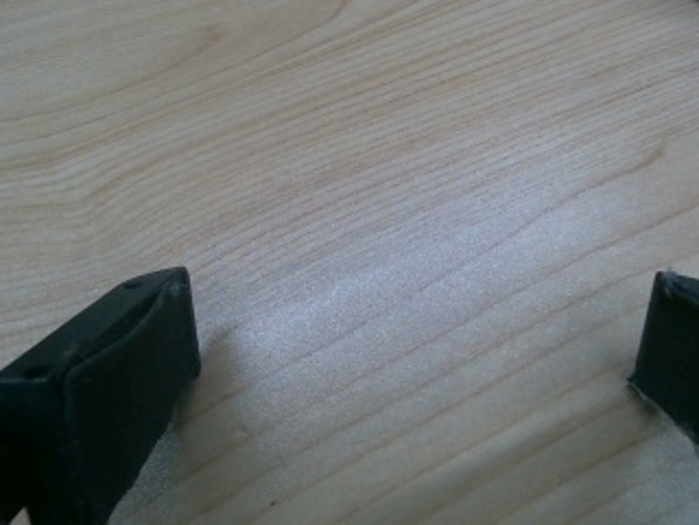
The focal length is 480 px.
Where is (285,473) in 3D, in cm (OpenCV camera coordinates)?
(-1.3, 4.1, 9.3)

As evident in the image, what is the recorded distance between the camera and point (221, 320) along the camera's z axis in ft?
0.350

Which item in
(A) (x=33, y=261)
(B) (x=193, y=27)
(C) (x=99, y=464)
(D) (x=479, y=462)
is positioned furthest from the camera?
(B) (x=193, y=27)

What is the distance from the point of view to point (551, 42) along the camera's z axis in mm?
139

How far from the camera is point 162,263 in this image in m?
0.113

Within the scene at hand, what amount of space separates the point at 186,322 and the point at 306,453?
35 millimetres

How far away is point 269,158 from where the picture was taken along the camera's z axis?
12.4 centimetres

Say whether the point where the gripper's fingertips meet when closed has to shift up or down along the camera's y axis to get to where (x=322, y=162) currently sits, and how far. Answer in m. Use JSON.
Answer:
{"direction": "up", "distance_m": 0.033}

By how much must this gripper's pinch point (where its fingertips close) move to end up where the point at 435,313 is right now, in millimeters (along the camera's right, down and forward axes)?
(5, 4, -7)

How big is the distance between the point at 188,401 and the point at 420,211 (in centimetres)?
6.8

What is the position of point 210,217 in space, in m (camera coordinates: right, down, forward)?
(-0.034, -0.011, 0.117)

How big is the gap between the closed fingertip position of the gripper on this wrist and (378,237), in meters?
0.015

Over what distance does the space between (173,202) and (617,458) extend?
0.115m

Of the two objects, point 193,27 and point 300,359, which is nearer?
point 300,359

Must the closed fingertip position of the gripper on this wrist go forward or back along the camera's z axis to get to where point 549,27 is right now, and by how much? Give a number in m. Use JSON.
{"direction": "forward", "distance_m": 0.029}

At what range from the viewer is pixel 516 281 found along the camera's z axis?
4.26 inches

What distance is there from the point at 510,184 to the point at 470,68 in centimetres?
4.0

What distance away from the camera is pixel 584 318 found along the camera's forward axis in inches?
4.10

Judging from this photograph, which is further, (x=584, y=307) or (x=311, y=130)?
(x=311, y=130)

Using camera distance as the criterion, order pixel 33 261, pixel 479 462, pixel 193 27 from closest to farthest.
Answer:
pixel 479 462 → pixel 33 261 → pixel 193 27

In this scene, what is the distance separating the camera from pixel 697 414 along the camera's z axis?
70 millimetres

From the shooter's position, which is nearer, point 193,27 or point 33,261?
point 33,261

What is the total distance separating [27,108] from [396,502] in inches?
5.46

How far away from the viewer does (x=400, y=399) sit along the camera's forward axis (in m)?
0.098

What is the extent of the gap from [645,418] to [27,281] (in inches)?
5.49

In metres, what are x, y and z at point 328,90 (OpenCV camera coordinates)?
(-0.006, -0.048, 0.133)

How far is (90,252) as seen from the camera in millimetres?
114
